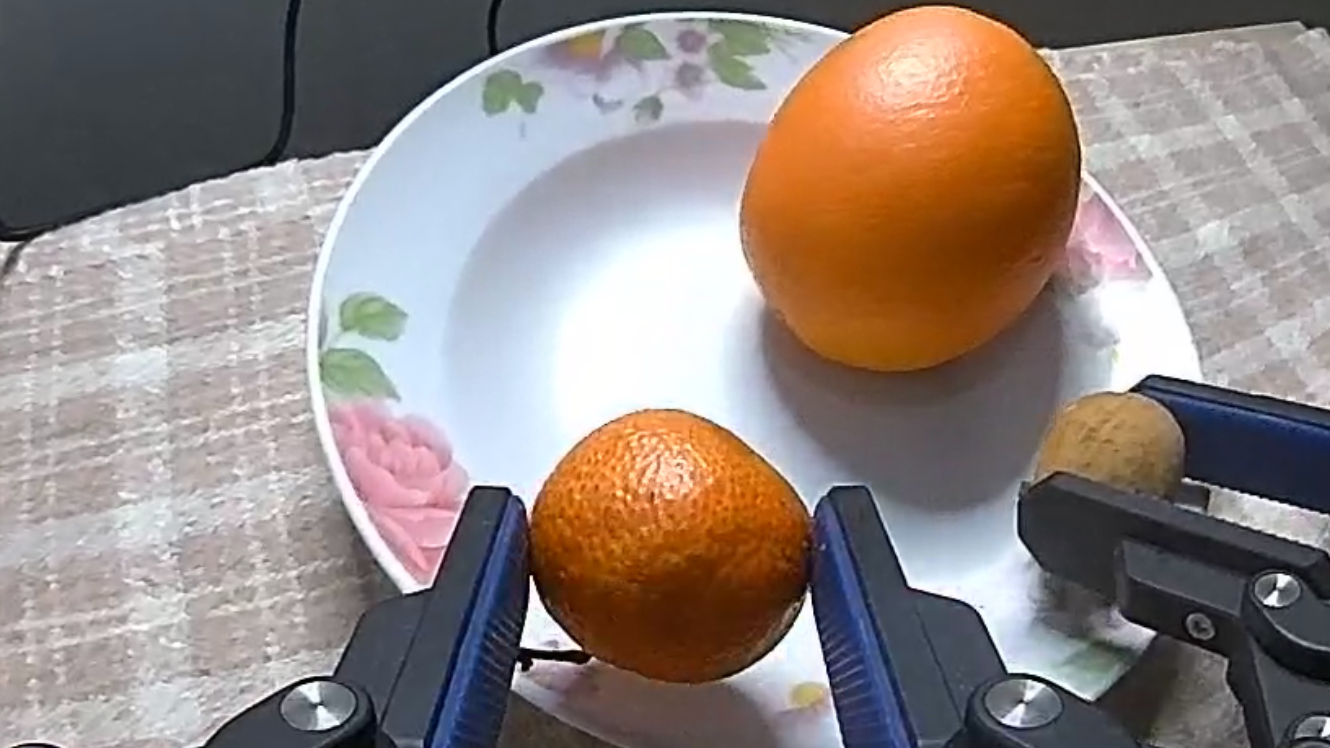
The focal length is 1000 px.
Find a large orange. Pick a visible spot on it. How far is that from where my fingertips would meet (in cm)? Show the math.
Where the fingertips would meet: at (669, 520), depth ≈ 13.1 cm
Large orange: at (911, 194), depth ≈ 17.3 cm
Ahead = object depth - fingertip depth = 17.3 - 13.1 = 4.2 cm
Right of the fingertips ≈ 4.3 cm
Down from the fingertips ≈ -4.6 cm
Distance = √(ahead² + right² + down²) = √(4.2² + 4.3² + (-4.6)²) = 7.6 cm
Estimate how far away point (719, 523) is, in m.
0.112
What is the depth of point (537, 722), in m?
0.162
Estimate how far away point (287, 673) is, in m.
0.159
